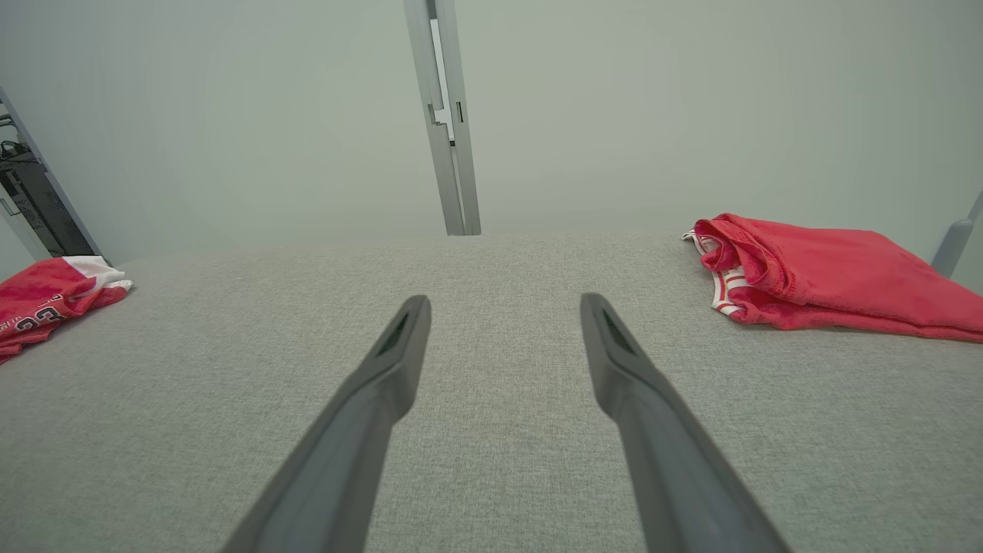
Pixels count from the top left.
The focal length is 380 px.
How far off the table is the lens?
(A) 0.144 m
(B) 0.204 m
(B) 0.204 m
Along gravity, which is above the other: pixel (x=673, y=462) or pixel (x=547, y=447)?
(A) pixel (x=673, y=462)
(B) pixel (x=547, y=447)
(A) pixel (x=673, y=462)
